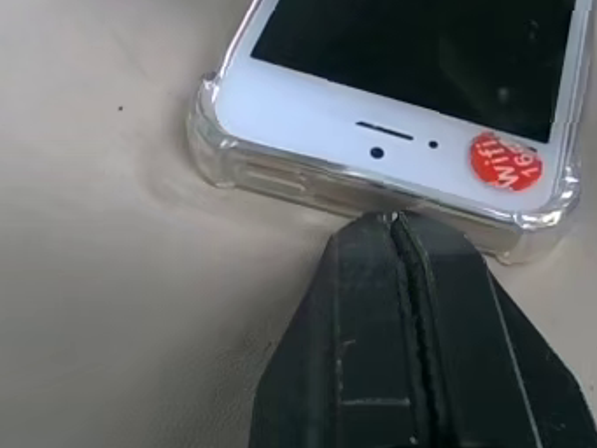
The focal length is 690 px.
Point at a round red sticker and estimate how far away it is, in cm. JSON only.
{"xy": [505, 163], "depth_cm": 10.7}
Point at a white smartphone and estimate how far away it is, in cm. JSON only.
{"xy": [407, 49], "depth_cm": 11.8}
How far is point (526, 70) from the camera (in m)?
0.118
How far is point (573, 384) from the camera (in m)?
0.063
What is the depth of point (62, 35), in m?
0.123
